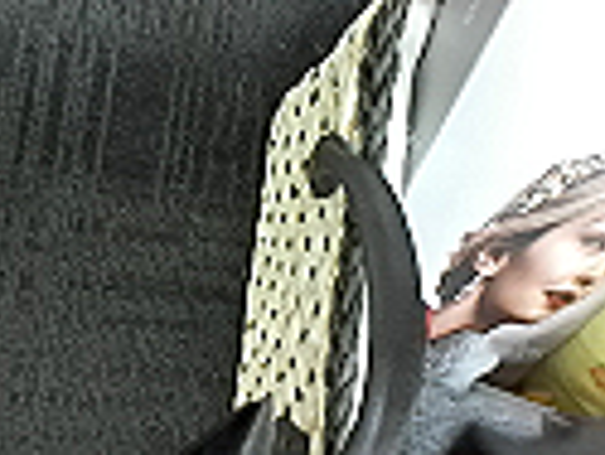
Compute the depth of the point at x=471, y=128 in camera coordinates. Use centimeters.
Answer:
15.5 cm.
The point at x=225, y=176 vs the curved dark handle at x=384, y=292: how much deeper into the scene is the first (centimeters)?
Answer:
20.4 cm.
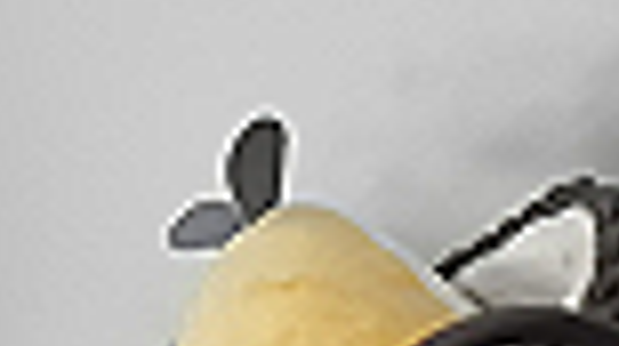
Compute the depth of the point at x=108, y=92 in camera coordinates. Use centimeters.
Answer:
44.5 cm.
The point at x=52, y=221 vs the point at x=269, y=4: how much deeper into the scene is the first (centimeters)?
Answer:
20.0 cm.
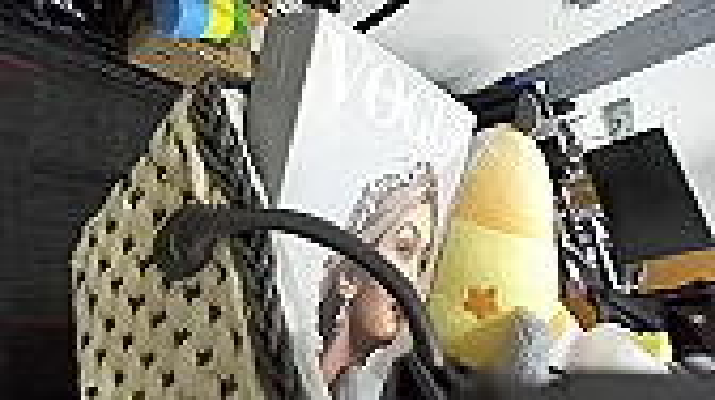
Compute the depth of the point at x=44, y=338 in camera coordinates. Use centimeters.
Answer:
88.2 cm.
The point at x=40, y=338 vs the point at x=210, y=265: how much deeper into the scene is the first (centimeters)?
Answer:
72.4 cm.
